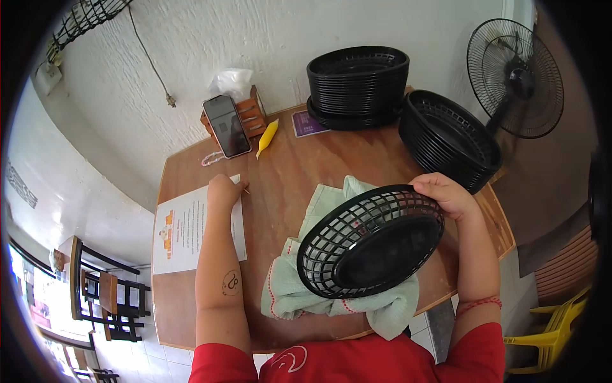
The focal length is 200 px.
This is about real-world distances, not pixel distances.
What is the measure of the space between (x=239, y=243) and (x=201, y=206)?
0.15 meters

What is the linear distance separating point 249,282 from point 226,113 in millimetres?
377

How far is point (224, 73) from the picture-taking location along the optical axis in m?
0.36

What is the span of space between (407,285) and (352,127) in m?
0.37

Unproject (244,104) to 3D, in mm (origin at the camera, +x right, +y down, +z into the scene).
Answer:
(-146, -216, 419)

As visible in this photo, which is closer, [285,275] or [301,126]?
[285,275]

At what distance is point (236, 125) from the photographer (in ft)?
1.40

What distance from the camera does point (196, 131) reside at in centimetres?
52.4

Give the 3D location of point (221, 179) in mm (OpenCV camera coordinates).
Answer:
(-167, -30, 360)

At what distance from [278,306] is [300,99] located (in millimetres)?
528

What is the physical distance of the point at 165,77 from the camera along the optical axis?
13.13 inches

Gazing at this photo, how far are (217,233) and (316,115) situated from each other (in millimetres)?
356

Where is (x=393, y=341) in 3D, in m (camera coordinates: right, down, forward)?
(0.127, 0.213, 0.203)

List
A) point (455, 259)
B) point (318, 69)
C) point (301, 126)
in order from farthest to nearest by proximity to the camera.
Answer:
point (301, 126) > point (318, 69) > point (455, 259)

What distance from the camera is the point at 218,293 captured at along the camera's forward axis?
259 mm

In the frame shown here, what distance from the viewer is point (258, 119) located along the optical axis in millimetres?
461

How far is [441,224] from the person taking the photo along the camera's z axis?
218mm

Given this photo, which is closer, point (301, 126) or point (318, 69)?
point (318, 69)

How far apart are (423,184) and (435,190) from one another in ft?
0.06

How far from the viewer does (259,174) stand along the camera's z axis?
44.4 cm

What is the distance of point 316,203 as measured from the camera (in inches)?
14.87

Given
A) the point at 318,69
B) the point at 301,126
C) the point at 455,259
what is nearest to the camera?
the point at 455,259

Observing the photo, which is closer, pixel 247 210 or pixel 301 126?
pixel 247 210
